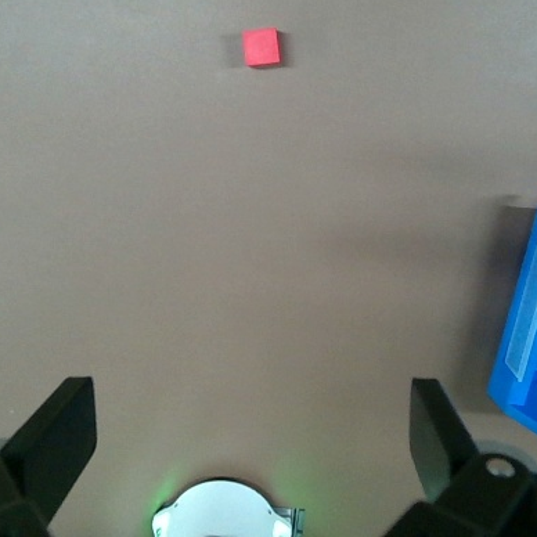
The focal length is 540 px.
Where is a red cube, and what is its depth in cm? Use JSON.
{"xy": [260, 42], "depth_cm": 55.0}
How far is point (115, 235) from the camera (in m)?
0.639
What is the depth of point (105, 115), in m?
0.604
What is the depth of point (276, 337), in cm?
66.6
